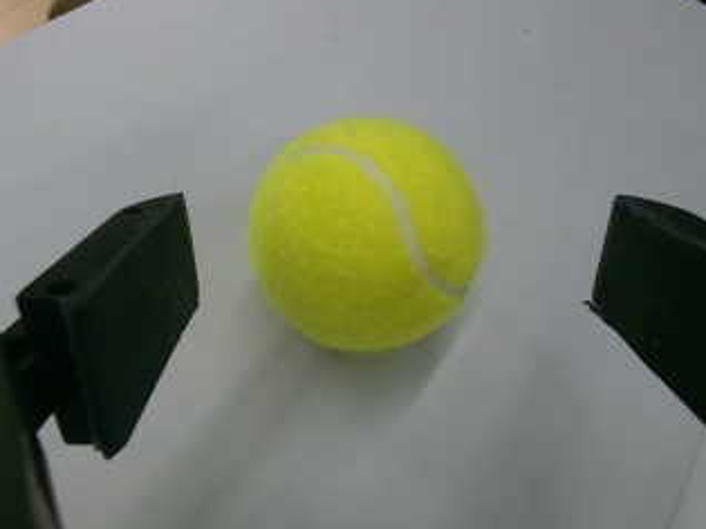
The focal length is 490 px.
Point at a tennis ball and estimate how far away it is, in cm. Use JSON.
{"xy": [366, 220], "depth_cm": 11.2}
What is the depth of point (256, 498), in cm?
13.4
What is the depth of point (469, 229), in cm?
12.6
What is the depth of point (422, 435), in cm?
14.9
